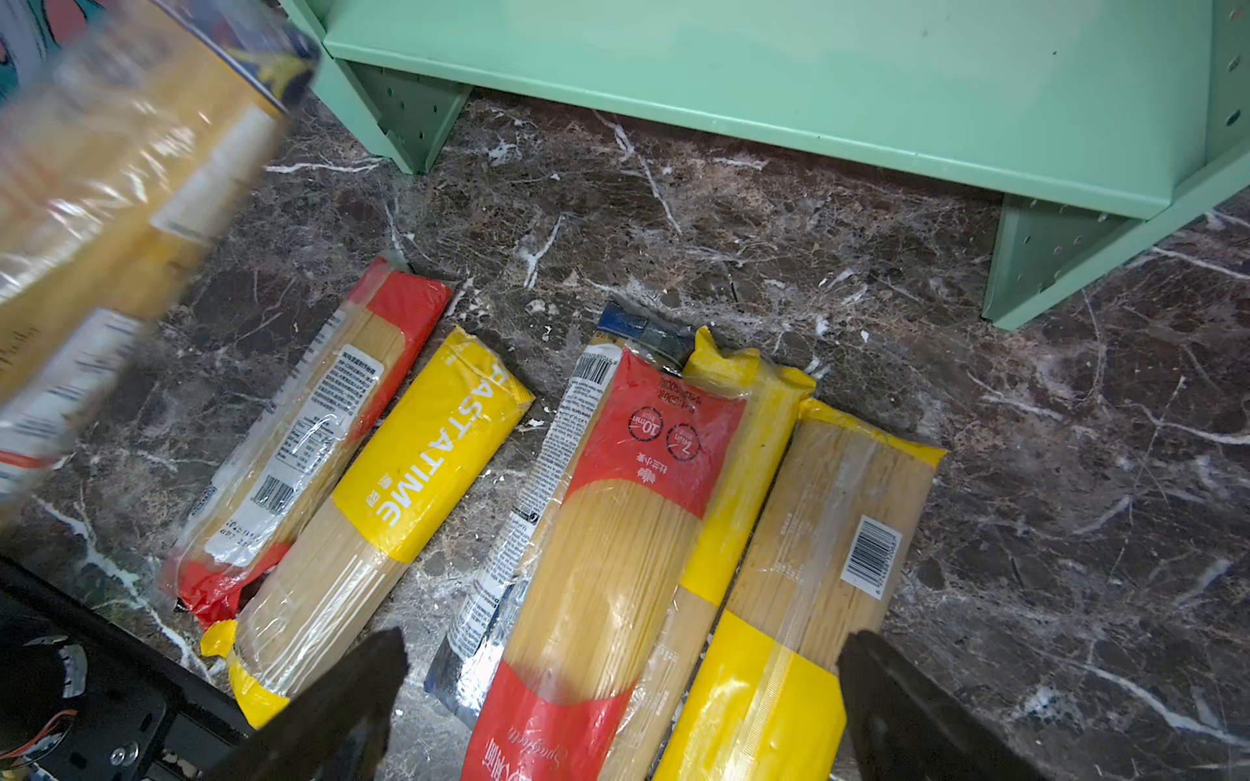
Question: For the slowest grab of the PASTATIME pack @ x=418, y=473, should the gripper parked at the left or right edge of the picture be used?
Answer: Right

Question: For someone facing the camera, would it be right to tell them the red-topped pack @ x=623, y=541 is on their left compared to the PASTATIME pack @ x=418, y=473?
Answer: Yes

